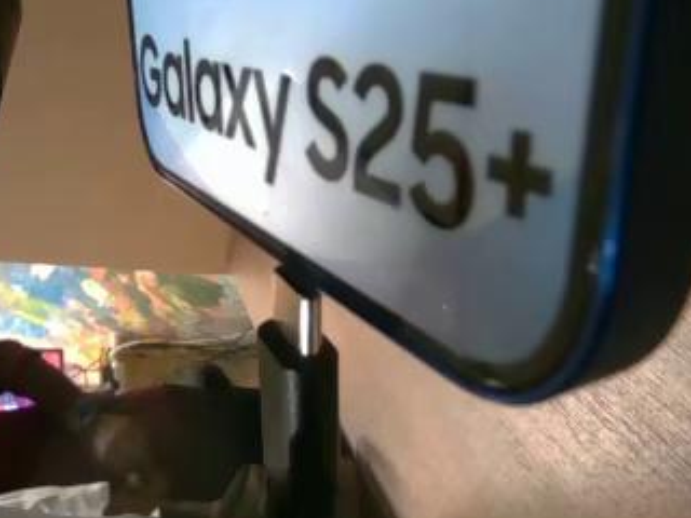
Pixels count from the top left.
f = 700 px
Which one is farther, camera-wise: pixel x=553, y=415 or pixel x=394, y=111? pixel x=553, y=415
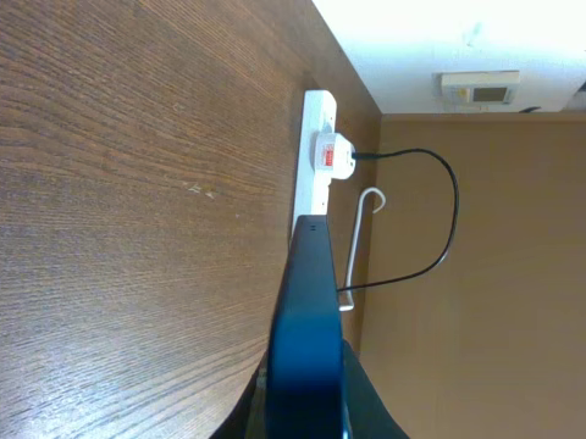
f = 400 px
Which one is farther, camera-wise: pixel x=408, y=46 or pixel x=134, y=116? pixel x=408, y=46
